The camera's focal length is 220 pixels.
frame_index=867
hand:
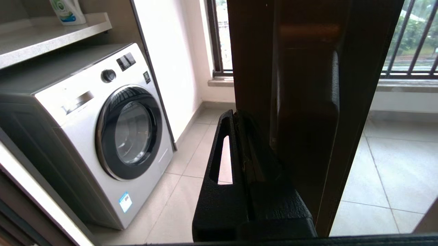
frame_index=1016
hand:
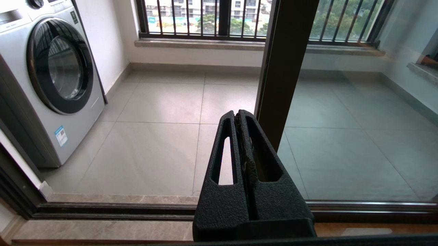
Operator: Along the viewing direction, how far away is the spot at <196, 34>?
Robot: about 2081 mm
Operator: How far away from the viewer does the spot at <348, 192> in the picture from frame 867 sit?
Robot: about 1163 mm
